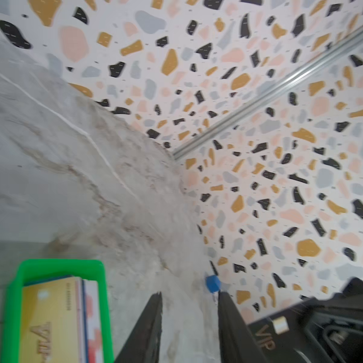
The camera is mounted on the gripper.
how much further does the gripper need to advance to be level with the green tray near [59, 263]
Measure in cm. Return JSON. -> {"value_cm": 9.5}
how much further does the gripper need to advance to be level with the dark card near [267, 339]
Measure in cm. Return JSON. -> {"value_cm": 1.7}
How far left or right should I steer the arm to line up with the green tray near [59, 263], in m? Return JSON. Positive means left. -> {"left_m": 0.137}
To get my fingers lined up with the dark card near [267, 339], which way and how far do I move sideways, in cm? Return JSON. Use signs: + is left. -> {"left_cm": -5.2}
